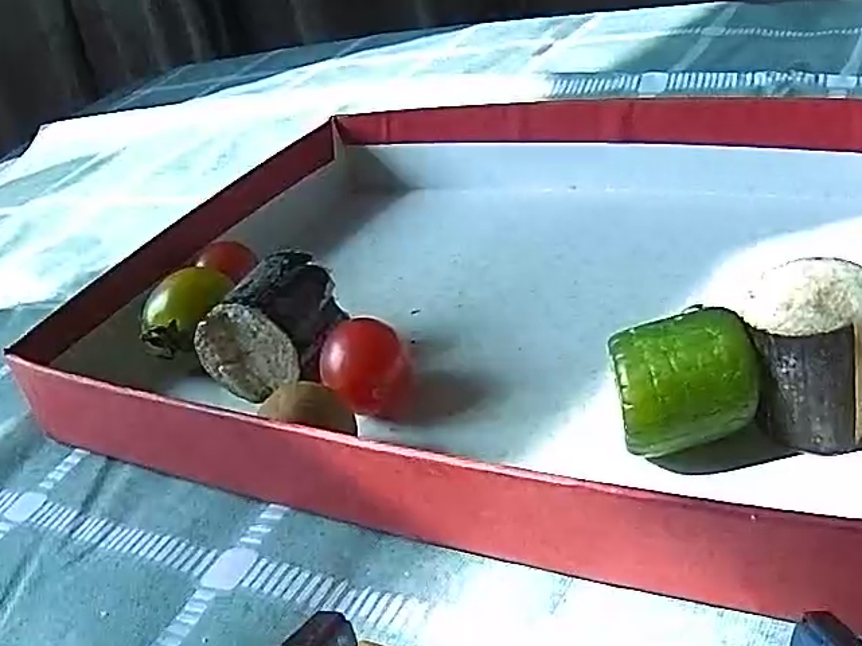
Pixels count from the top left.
Query: Of the green cucumber chunk and the green tomato, which has the smaller depth?
[A] the green cucumber chunk
[B] the green tomato
Result: [A]
Query: The green cucumber chunk less wide than 3 in?
[A] No
[B] Yes
Result: [B]
